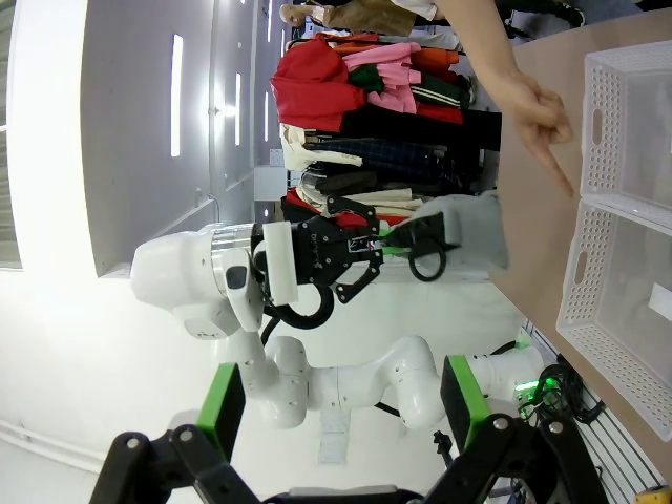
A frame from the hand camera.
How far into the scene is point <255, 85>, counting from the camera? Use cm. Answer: Approximately 575.4 cm.
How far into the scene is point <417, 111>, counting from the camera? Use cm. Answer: Approximately 168.6 cm.
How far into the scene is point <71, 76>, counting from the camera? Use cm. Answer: Approximately 145.3 cm.
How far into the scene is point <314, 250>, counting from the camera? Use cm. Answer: Approximately 43.1 cm.
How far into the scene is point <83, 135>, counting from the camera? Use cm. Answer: Approximately 161.6 cm.
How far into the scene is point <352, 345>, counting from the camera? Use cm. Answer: Approximately 190.4 cm.
